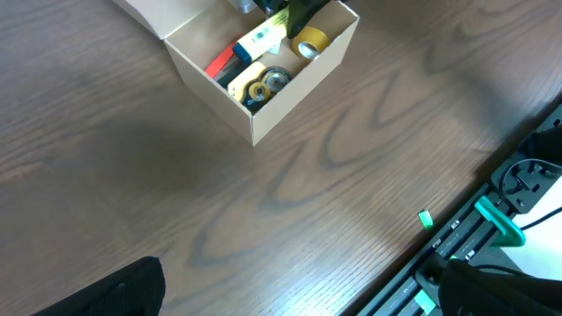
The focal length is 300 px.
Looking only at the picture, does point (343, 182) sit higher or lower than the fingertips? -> Higher
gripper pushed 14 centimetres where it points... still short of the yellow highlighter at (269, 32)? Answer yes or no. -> Yes
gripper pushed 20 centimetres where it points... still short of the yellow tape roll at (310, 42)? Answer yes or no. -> Yes
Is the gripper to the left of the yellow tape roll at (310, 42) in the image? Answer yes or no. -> Yes
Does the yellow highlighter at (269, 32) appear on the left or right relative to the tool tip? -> Left
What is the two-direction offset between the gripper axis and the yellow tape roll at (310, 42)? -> 1.5 centimetres right / 4.5 centimetres up
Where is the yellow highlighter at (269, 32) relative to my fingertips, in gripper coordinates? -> 3.1 centimetres left / 6.0 centimetres up / 27.3 centimetres forward
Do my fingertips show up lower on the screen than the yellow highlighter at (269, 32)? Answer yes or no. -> Yes
